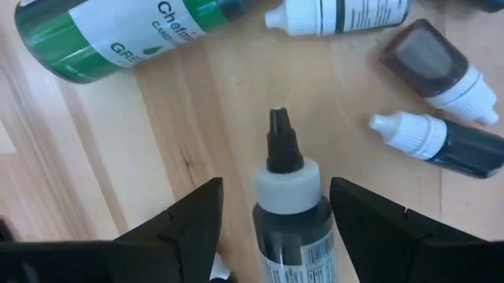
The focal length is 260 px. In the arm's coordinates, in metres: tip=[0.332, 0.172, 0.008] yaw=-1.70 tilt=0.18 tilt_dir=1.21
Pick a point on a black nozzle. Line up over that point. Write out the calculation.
Black nozzle: pixel (283, 149)
Where the gripper would land: (277, 186)
Gap right in the picture ≈ 0.003 m
Gap up in the picture ≈ 0.018 m
Picture right, in the arm's axes = (cos(yaw), sin(yaw)) = (cos(-1.70), sin(-1.70)) = (-0.129, -0.992)
Picture up, in the arm's axes = (-sin(yaw), cos(yaw)) = (0.992, -0.129)
Move = gap right · picture right + gap up · picture up = 0.003 · (-0.129, -0.992) + 0.018 · (0.992, -0.129) = (0.017, -0.005) m
New position = tip + move = (0.332, 0.172) + (0.017, -0.005) = (0.349, 0.167) m
Distance to move = √(0.017² + (-0.005)²) = 0.018 m
Lined up before the move (within 0.02 m)? 0.018 < 0.02, so yes
